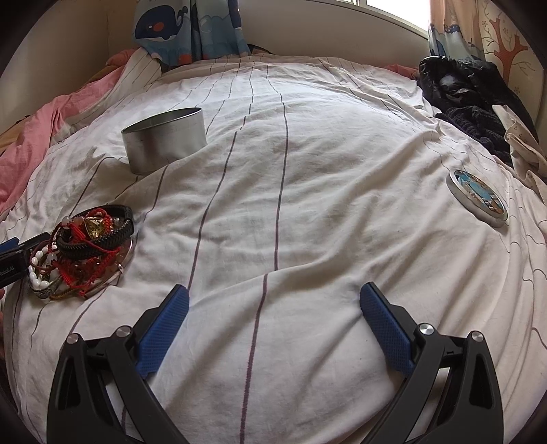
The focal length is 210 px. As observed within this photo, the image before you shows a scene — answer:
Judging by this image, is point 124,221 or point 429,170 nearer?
point 124,221

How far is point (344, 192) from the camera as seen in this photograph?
15.6 centimetres

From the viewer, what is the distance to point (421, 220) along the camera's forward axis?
13.1 cm

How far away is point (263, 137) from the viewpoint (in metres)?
0.202

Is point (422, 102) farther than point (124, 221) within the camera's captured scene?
Yes

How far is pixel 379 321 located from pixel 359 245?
53mm

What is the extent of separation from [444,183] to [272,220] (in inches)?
8.12

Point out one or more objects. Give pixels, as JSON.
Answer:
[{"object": "round lid", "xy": [476, 198]}]

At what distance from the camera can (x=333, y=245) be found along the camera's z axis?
0.124m

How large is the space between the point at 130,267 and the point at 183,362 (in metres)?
0.076

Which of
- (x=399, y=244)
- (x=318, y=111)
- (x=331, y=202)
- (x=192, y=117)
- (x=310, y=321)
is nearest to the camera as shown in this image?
(x=310, y=321)

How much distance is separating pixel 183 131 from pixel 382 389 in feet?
0.795

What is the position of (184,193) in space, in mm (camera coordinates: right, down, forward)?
(-75, -29, 162)

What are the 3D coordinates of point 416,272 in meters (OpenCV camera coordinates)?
(0.083, 0.026, 0.101)

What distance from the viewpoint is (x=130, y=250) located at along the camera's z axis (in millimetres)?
120

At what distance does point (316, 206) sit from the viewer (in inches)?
5.88

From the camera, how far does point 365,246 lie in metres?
0.122

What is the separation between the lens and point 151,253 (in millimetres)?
124
